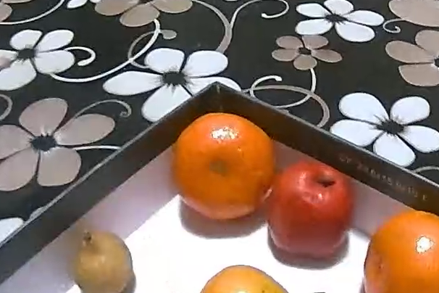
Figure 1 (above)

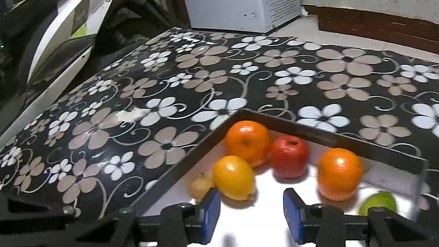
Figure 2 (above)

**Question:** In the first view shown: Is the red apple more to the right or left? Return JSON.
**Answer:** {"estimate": "right"}

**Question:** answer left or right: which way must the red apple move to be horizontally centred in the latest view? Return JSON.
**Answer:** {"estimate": "left"}

